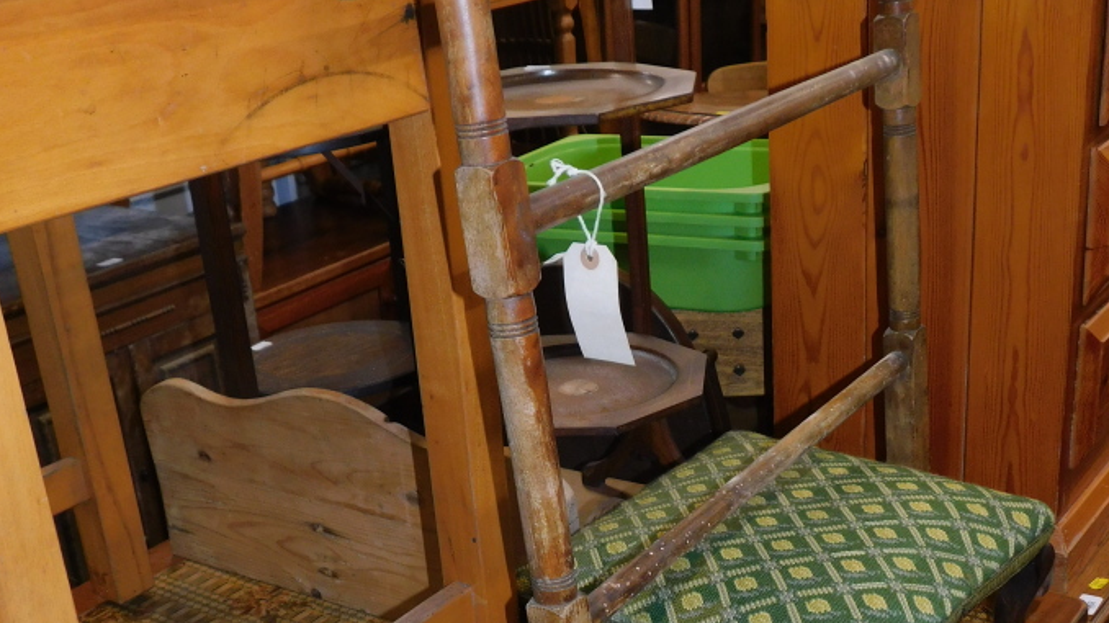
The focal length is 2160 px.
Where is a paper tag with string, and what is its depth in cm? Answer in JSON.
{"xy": [592, 285], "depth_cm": 159.0}
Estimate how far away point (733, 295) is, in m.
2.620
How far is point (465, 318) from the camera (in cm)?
168.8
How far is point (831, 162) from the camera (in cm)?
198.2
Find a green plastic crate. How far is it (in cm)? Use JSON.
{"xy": [682, 221], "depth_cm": 259.0}
